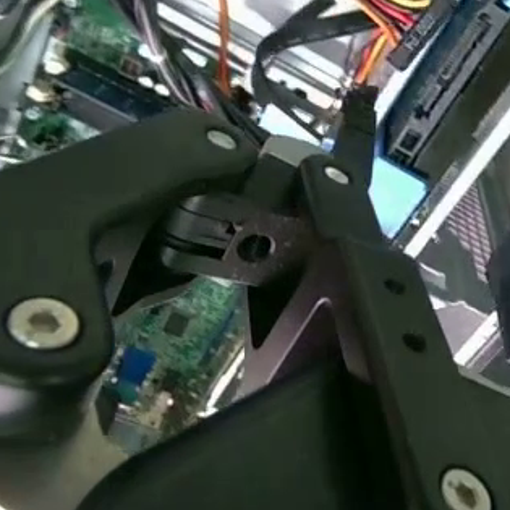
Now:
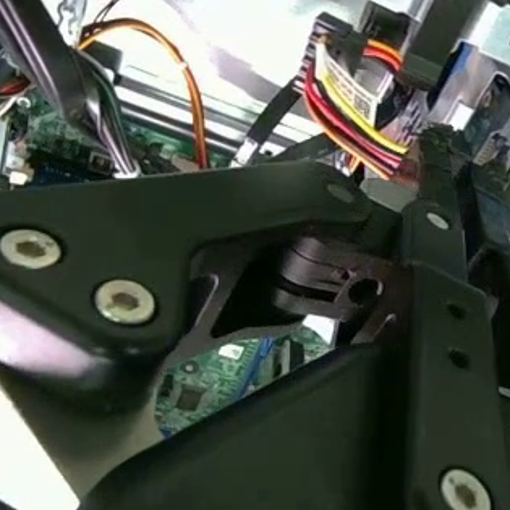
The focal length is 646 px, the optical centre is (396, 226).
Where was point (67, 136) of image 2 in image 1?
[102, 40]
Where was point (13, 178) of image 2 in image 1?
[49, 67]
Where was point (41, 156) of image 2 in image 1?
[76, 55]
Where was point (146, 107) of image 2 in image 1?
[178, 24]
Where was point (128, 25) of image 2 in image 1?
out of view
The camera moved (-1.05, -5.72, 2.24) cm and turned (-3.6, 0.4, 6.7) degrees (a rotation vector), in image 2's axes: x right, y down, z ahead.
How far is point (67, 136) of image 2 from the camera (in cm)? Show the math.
Same point in image 1: (102, 40)
Lens distortion: small
With the camera's turn undone = (102, 40) rotated by (3.6, -0.4, -6.7) degrees = (68, 32)
Shift in y = 32 - 136 = -104 px
Pixels from centre = 32 - 226 = -194 px
Depth = (focal length · move down - pixels from centre · move ahead) / shift = (646 · (-5.72) - (-194) · 2.24) / (-104) = (-3695.12 - (-434.56)) / (-104) = -3260.56 / (-104) = 31.4 cm
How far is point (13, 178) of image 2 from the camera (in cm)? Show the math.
Same point in image 1: (49, 67)
Lens distortion: too large to triangulate
Estimated depth ≈ 29.8 cm
